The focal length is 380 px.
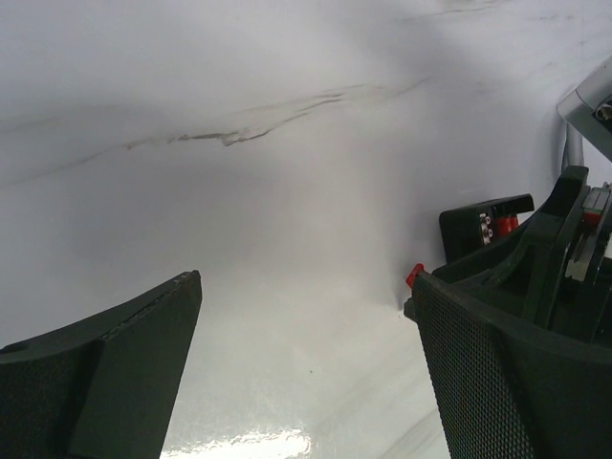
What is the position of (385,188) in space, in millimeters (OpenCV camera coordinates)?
(57, -30, 267)

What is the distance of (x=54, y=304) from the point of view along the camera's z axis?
0.157 meters

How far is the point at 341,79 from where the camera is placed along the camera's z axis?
0.253 m

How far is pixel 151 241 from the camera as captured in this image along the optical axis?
17.9 cm

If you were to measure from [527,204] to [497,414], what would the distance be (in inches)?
11.35

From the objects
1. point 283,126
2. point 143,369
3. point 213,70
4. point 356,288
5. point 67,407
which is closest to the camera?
point 67,407

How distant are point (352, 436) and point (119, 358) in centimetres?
18.8

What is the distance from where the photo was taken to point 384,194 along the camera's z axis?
10.52 inches

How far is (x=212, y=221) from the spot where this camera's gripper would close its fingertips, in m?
0.068

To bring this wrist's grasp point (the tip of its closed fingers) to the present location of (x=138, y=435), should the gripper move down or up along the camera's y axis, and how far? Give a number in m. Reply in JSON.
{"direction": "down", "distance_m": 0.038}

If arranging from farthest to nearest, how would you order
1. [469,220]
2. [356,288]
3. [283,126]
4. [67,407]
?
1. [469,220]
2. [356,288]
3. [283,126]
4. [67,407]

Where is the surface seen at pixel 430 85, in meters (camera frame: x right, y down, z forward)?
(0.102, -0.119, 0.305)

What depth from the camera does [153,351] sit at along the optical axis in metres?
0.111

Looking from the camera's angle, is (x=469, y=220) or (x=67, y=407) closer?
(x=67, y=407)

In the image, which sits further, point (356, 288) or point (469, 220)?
point (469, 220)

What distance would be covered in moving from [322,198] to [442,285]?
12.8 cm

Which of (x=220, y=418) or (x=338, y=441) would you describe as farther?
(x=338, y=441)

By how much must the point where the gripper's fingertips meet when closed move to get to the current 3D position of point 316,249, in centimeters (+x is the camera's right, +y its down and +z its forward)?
(1.2, -0.7, 8.1)

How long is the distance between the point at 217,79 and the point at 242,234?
0.086 m

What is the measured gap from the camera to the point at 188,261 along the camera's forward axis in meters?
0.188

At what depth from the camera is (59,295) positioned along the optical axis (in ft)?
0.517

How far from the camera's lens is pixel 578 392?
0.170ft

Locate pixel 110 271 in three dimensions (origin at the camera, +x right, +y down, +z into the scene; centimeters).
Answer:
(-8.9, 1.8, 16.9)

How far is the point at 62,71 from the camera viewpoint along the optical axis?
164 mm

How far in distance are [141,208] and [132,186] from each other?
1.1 cm

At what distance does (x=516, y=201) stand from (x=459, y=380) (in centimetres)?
26.0

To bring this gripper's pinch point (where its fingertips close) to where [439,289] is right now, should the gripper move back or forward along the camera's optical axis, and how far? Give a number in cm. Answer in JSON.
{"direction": "back", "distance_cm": 3.3}
